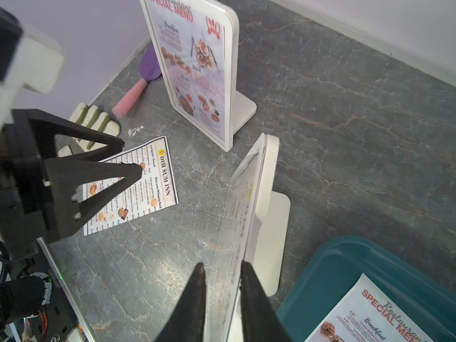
[request] Straight-line distance, gripper fingertips to the white menu holder seen at x=194, y=27?
[reply] Something like 23.1cm.
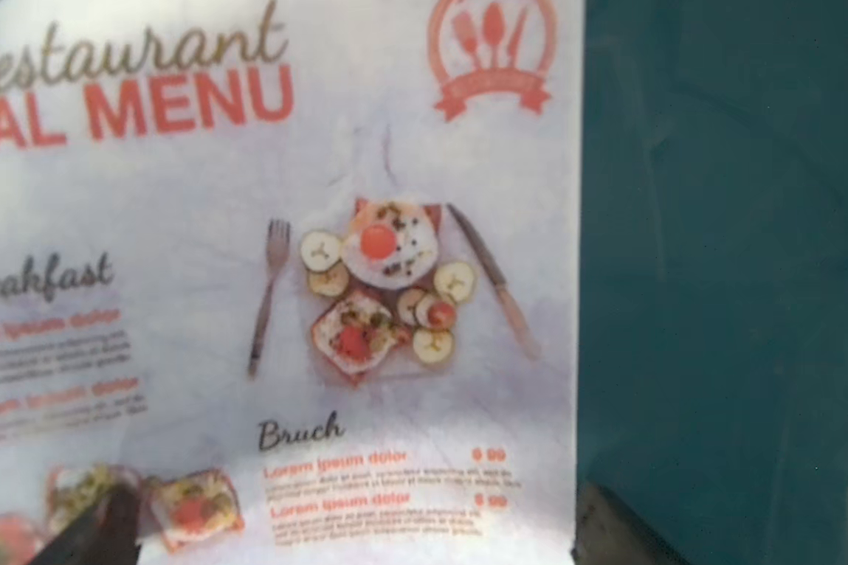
[request] Straight-line distance, gripper fingertips to the red-headed SPECIAL MENU sheet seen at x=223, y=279?
[reply] Something like 5.0cm.
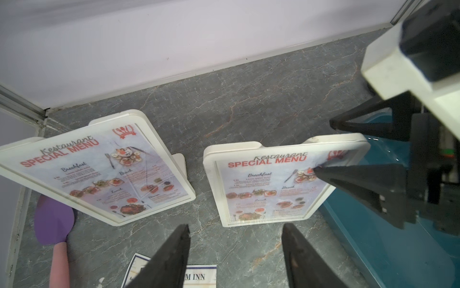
[request] Straight-line distance, gripper fingertips to the purple spatula?
[reply] Something like 43.9cm.
